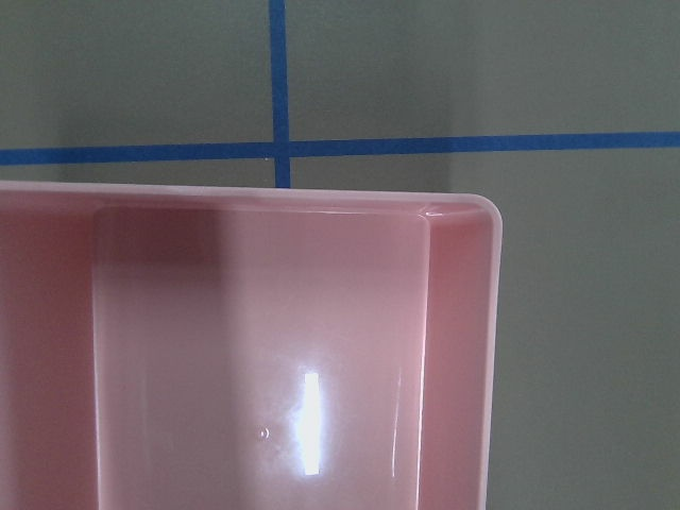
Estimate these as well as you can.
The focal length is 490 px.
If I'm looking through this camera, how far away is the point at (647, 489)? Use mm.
Looking through the camera, the point at (647, 489) is about 354 millimetres away.
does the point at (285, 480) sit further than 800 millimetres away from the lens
No
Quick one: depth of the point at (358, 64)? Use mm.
The camera's distance to the point at (358, 64) comes out to 318 millimetres.
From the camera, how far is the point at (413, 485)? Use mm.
By my estimate, the point at (413, 485) is 346 millimetres from the camera.
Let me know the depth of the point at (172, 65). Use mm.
The distance between the lens and the point at (172, 65) is 314 millimetres.
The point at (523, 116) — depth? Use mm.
From where the picture was taken, the point at (523, 116) is about 325 millimetres away.
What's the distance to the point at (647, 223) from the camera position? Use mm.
Looking through the camera, the point at (647, 223) is about 335 millimetres away.
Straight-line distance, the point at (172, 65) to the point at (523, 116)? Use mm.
The distance from the point at (172, 65) to the point at (523, 116) is 230 millimetres.
